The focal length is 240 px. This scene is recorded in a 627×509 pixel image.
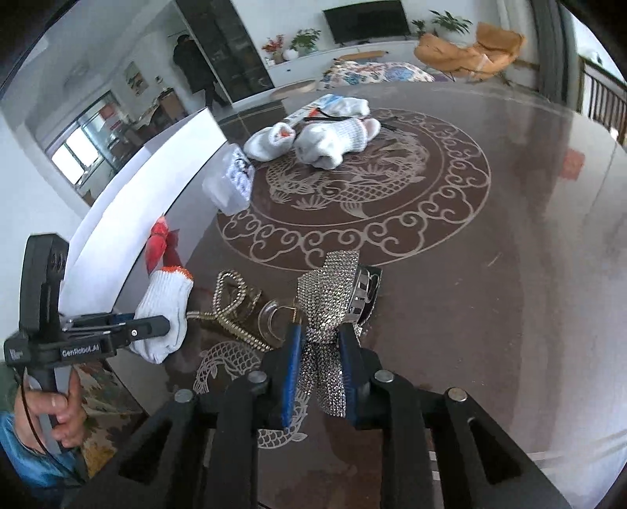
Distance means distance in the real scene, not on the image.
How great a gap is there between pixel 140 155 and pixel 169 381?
672 millimetres

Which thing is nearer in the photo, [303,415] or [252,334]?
[303,415]

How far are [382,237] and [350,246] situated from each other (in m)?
0.029

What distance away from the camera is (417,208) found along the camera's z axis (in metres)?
0.203

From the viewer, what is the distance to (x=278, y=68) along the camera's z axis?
221.9cm

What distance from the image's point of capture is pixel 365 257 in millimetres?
194

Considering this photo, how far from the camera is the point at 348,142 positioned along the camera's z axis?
0.833 feet

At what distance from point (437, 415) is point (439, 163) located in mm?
255

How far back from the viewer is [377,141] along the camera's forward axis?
282mm

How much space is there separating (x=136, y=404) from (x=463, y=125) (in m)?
0.557

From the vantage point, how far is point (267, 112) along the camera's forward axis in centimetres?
50.9

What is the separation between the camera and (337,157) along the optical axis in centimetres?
25.0

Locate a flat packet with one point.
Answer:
(313,109)

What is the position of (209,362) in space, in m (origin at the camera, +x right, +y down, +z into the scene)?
(-0.095, 0.082, 0.185)

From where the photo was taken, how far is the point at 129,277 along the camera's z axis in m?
0.315

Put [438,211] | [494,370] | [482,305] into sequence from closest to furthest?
1. [494,370]
2. [482,305]
3. [438,211]

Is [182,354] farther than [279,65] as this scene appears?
No

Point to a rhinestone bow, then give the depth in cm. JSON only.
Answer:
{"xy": [329, 289], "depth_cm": 12.6}

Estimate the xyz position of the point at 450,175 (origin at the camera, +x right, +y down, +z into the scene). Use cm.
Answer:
(14.0, -9.8, 21.3)
